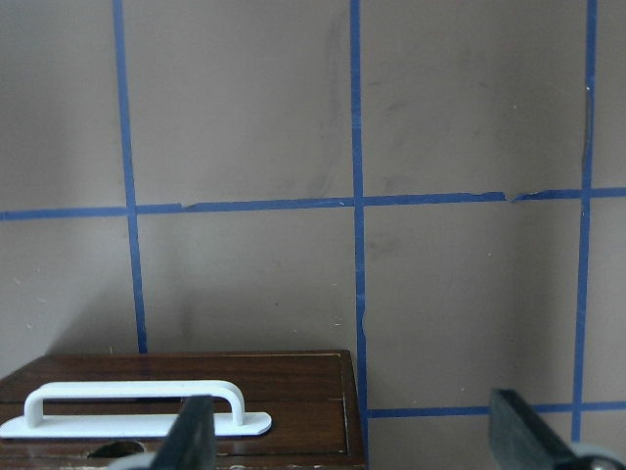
What's the z-distance of pixel (473, 124) from the camera, in inches? Digits only. 18.5
Which of these two is further from the camera: pixel (289, 425), pixel (281, 115)? pixel (281, 115)
From this vantage point, how far off is pixel (216, 82), in inches? Digits only. 18.6
